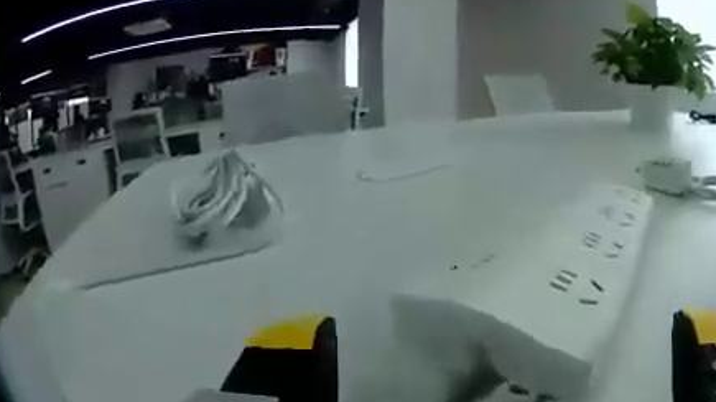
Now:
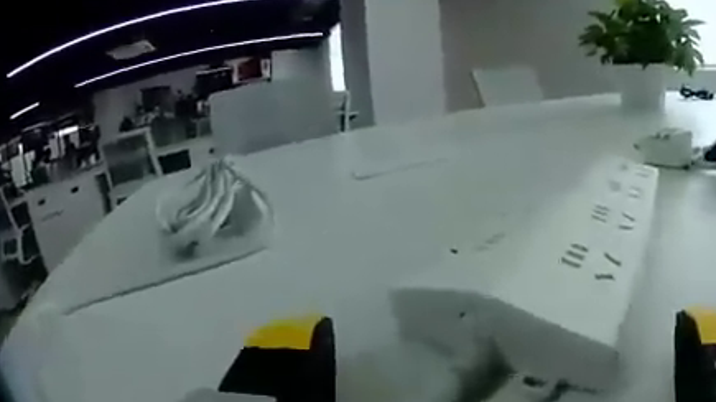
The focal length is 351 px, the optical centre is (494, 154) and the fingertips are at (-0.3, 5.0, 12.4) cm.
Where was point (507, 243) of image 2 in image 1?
[501, 263]
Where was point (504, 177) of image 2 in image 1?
[507, 192]
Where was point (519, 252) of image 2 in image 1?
[512, 273]
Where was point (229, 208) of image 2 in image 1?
[242, 202]
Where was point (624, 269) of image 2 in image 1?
[609, 295]
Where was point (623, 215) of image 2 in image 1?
[612, 242]
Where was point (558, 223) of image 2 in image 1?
[551, 247]
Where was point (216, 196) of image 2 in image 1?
[229, 190]
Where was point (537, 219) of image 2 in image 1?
[531, 242]
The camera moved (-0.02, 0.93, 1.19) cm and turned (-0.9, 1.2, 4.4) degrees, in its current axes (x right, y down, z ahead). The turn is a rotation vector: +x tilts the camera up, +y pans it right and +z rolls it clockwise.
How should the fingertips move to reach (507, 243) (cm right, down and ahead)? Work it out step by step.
Same point in image 1: (501, 263)
Lens distortion: too large to triangulate
Depth ~ 14.4 cm
Right of the camera = (x - centre x) * depth / focal length = (507 - 494) * 14.4 / 351 = 0.5 cm
Down from the camera = (y - centre y) * depth / focal length = (243 - 154) * 14.4 / 351 = 3.7 cm
From the fingertips = (right, down, depth) - fingertips = (0.5, 3.7, 14.4) - (-0.3, 5.0, 12.4) = (0.8, -1.3, 2.0) cm
Between the fingers? no
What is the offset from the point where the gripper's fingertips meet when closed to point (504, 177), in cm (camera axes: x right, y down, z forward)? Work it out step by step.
Same point in image 1: (507, 192)
Lens distortion: small
Corrected for the turn = (507, 192) rotated by (0.9, -1.2, -4.4) degrees = (502, 186)
Shift in y = 186 - 177 = 9 px, too small to triangulate
Depth ~ 35.6 cm
Right of the camera = (x - centre x) * depth / focal length = (504 - 494) * 35.6 / 351 = 1.0 cm
Down from the camera = (y - centre y) * depth / focal length = (177 - 154) * 35.6 / 351 = 2.3 cm
From the fingertips = (right, down, depth) - fingertips = (1.0, 2.3, 35.6) - (-0.3, 5.0, 12.4) = (1.3, -2.7, 23.2) cm
Between the fingers? no
